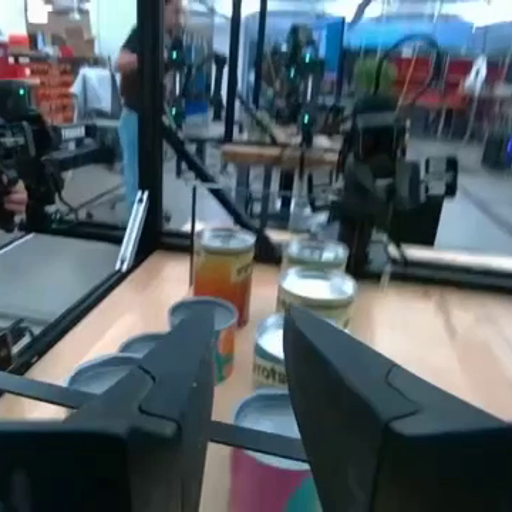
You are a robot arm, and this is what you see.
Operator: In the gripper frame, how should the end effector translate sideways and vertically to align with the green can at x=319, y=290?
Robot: 8.0 cm right, 10.9 cm down.
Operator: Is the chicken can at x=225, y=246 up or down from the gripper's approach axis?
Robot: Down.
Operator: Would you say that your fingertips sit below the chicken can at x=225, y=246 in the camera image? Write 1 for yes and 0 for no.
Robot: 1.
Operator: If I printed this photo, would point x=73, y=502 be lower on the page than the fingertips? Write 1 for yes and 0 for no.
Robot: 1.
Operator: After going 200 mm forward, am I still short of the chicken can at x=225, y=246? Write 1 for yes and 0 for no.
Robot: 1
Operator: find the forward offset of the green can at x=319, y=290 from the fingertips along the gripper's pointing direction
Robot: ~25.8 cm.
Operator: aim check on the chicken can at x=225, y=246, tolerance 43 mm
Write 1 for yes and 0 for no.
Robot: 0
